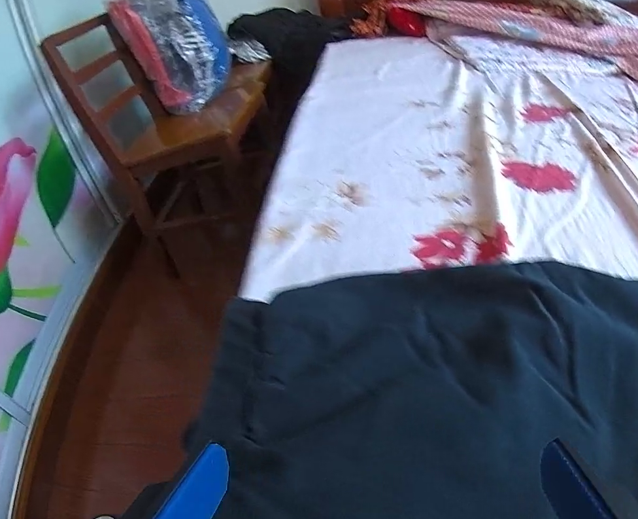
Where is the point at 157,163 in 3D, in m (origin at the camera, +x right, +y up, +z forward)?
(-0.420, 0.259, 0.965)

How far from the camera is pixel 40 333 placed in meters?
0.960

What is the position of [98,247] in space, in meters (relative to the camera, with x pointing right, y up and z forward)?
(-0.789, 0.075, 1.285)

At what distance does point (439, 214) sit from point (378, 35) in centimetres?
109.4

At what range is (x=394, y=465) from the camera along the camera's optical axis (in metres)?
0.191

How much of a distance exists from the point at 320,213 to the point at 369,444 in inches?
12.40

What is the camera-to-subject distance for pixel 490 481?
0.568ft

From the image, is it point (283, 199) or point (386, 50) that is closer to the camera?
point (283, 199)

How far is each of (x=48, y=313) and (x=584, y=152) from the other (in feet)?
4.422

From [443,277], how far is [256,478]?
0.195 meters

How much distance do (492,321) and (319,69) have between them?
960 millimetres

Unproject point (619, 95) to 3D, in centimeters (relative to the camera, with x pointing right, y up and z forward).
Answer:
(64.3, 41.4, 67.0)

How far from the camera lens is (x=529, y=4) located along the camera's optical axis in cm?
124.2

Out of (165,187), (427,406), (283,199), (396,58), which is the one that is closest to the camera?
(427,406)

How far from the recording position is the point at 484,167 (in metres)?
0.479

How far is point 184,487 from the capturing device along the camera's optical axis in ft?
0.273

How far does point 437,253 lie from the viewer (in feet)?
1.248

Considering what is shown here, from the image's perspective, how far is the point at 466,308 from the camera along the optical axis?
0.272m

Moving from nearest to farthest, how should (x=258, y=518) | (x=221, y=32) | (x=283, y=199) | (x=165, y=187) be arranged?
1. (x=258, y=518)
2. (x=283, y=199)
3. (x=221, y=32)
4. (x=165, y=187)

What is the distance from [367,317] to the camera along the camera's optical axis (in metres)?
0.281

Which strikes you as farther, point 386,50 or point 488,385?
point 386,50

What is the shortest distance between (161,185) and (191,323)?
2.253 ft

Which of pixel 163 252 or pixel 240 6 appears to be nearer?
pixel 163 252
